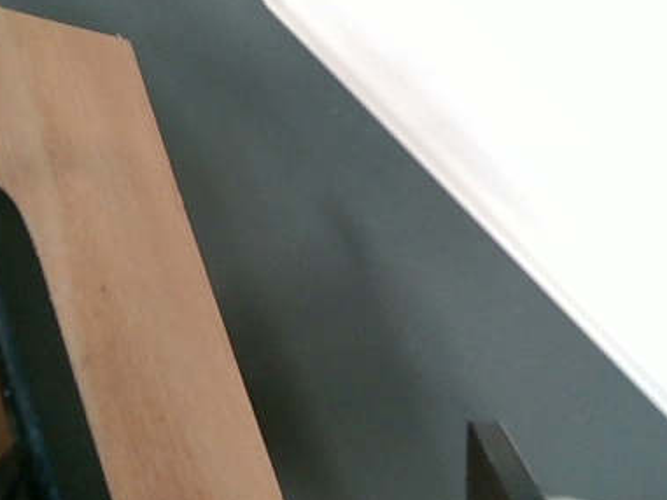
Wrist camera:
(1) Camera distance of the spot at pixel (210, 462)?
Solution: Around 19.8 cm.
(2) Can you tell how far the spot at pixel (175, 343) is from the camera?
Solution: Around 20.5 cm.
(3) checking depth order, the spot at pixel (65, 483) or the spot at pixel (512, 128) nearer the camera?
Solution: The spot at pixel (65, 483).
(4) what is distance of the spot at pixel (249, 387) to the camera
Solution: Around 42.2 cm.
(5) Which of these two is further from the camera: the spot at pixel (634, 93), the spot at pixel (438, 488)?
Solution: The spot at pixel (438, 488).
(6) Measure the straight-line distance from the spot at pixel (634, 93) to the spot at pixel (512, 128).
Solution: Around 5.7 cm.
